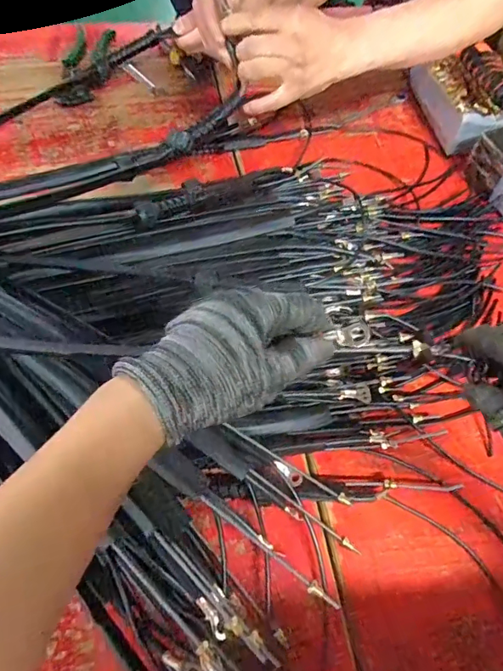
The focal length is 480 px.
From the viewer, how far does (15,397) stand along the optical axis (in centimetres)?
40.5

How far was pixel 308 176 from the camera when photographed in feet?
2.197

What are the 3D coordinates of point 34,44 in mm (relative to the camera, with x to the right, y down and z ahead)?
(-391, -524, 857)

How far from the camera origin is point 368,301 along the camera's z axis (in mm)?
515

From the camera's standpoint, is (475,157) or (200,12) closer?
(200,12)

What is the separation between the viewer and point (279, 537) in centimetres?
42.8

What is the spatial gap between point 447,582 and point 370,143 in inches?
23.76

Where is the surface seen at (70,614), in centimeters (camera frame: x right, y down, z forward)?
(-15.1, 23.3, 39.7)

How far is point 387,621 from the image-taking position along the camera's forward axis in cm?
41.1

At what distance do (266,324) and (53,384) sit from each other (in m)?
0.239

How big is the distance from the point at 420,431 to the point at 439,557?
0.118 meters

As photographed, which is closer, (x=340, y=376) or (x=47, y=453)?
(x=47, y=453)

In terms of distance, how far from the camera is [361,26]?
522 millimetres

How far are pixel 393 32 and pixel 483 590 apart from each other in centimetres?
59.0

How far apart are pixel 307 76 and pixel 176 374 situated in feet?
1.413

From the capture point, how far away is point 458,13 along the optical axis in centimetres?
56.8

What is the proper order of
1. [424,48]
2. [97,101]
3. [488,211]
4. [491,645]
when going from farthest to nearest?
1. [97,101]
2. [488,211]
3. [424,48]
4. [491,645]

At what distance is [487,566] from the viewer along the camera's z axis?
0.434 metres

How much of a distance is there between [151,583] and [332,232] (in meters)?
0.408

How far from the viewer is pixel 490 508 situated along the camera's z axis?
17.91 inches

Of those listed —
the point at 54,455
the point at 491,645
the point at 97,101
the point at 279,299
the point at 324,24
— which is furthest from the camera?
the point at 97,101

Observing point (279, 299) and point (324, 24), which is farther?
point (324, 24)

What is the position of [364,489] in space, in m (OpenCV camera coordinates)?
(0.107, 0.147, 0.452)
